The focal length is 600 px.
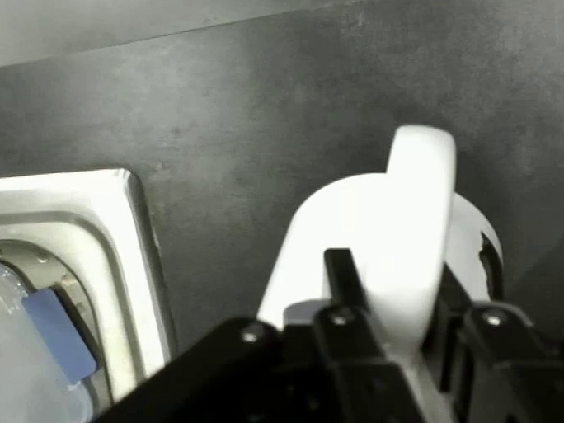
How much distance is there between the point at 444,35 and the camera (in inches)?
10.59

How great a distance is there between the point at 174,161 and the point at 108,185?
3.7 centimetres

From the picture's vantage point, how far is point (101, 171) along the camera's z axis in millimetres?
311

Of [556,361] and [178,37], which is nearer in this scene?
[556,361]

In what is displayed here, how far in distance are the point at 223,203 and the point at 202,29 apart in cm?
8.5

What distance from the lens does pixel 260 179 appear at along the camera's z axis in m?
0.299

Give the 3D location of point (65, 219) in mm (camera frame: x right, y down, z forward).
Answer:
(-115, 4, 320)

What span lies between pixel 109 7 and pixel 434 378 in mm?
1217

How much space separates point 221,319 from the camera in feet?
1.045

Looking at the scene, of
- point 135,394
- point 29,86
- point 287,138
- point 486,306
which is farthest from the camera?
point 29,86

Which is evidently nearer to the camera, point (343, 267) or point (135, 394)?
point (135, 394)

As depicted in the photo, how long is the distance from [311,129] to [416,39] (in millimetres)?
62

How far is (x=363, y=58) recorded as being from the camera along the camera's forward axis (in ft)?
0.912

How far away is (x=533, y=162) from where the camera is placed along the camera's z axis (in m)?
0.271

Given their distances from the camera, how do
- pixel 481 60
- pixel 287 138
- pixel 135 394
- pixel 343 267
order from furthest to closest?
1. pixel 287 138
2. pixel 481 60
3. pixel 343 267
4. pixel 135 394

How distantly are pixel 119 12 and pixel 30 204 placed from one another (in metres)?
0.988

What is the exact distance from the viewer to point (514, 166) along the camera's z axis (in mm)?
273

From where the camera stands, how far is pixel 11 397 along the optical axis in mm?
504

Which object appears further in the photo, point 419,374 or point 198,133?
point 198,133

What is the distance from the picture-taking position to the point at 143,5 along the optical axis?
47.11 inches

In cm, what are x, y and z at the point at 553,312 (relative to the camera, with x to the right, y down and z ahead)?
(12.6, 4.7, 28.2)

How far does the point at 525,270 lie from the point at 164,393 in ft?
0.738

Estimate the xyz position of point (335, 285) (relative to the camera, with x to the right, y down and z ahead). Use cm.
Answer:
(1.3, 1.8, 14.4)
